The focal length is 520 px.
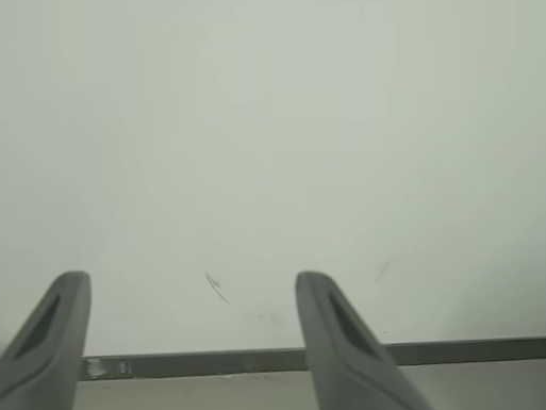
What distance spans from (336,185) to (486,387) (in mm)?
460

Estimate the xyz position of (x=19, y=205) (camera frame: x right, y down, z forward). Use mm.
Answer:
(-393, -2, 764)

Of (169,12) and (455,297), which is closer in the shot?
(169,12)

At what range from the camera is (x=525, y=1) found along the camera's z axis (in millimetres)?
758

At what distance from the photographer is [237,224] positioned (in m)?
0.827

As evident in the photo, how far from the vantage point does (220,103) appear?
0.753 metres

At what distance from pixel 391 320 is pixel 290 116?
1.365 feet

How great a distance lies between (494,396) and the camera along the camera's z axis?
912mm

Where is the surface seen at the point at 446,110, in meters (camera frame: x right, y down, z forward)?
(0.249, -0.136, 0.801)

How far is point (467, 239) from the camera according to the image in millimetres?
894

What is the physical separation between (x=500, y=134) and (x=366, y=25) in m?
0.269

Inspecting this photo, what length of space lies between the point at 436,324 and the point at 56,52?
2.539 ft

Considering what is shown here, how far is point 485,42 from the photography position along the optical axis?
771mm

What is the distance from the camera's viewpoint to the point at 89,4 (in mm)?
685

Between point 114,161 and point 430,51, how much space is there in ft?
1.559

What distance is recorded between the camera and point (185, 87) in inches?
29.10

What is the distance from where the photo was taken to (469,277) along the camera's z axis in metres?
0.925

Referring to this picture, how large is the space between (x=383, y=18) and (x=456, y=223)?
345mm

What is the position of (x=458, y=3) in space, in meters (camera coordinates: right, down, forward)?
(0.245, -0.267, 0.746)
